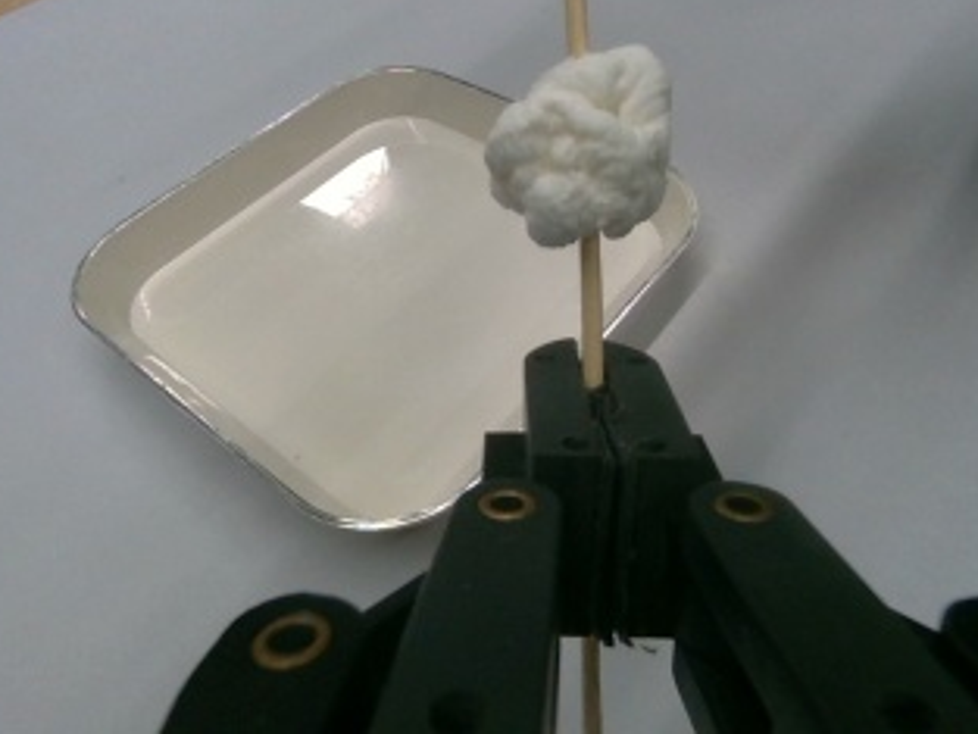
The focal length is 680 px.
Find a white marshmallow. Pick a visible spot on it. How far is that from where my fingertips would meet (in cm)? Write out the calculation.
Where the fingertips would meet: at (577, 398), depth ~ 11.2 cm
White marshmallow: at (579, 145), depth ~ 8.8 cm
Ahead = object depth - fingertip depth = 8.8 - 11.2 = -2.4 cm
Right of the fingertips ~ -0.2 cm
Down from the fingertips ~ -3.4 cm
Straight-line distance = sqrt(ahead**2 + right**2 + down**2) = sqrt((-2.4)**2 + (-0.2)**2 + (-3.4)**2) = 4.2 cm
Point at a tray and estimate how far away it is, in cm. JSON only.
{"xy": [104, 273], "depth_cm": 20.6}
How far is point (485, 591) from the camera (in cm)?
5.9
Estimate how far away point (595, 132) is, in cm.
8.7
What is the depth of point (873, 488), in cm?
16.3
